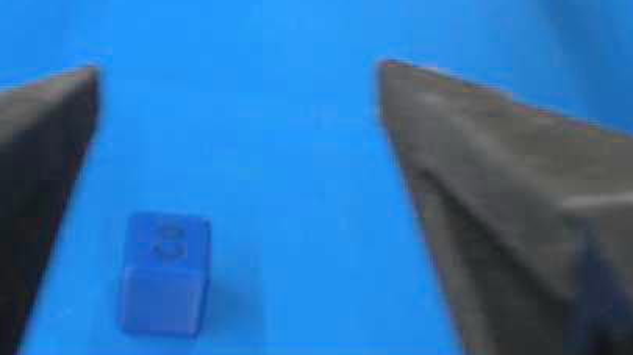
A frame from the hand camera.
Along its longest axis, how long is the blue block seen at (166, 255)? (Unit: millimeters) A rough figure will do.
51 millimeters
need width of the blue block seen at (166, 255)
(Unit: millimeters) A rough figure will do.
36 millimeters
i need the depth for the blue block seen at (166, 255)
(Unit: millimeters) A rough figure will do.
435 millimeters
